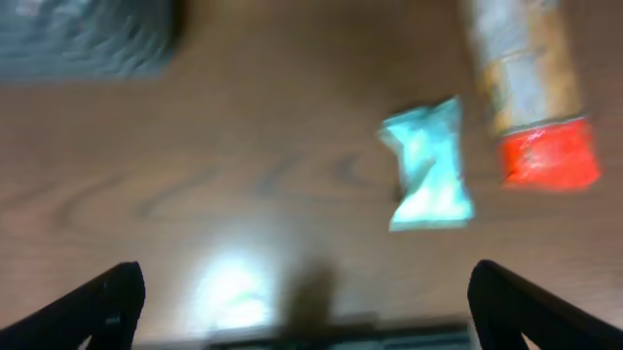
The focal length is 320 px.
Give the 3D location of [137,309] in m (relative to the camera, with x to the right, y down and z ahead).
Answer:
(-0.048, 0.038, 0.087)

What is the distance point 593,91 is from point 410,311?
32.4 centimetres

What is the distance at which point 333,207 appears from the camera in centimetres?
36.2

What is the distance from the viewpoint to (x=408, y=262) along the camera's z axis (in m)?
0.36

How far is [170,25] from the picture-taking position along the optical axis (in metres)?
0.35

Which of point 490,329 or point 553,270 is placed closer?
point 490,329

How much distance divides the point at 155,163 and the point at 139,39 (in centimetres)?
14.0

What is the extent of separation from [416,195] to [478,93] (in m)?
0.15

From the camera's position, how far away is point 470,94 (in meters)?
0.36

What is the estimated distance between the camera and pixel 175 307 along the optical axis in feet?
1.20

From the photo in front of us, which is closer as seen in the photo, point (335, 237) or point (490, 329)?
point (490, 329)

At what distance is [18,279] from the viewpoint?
1.222ft

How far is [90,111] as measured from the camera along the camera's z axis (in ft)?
1.22

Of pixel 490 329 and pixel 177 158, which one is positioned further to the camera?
pixel 177 158

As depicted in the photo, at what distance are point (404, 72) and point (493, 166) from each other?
147 millimetres

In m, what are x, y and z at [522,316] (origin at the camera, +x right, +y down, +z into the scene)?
(0.047, 0.032, 0.069)

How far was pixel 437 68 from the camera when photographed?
0.36 meters

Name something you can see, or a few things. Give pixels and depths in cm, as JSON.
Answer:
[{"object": "teal packet", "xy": [427, 166], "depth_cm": 32.0}]
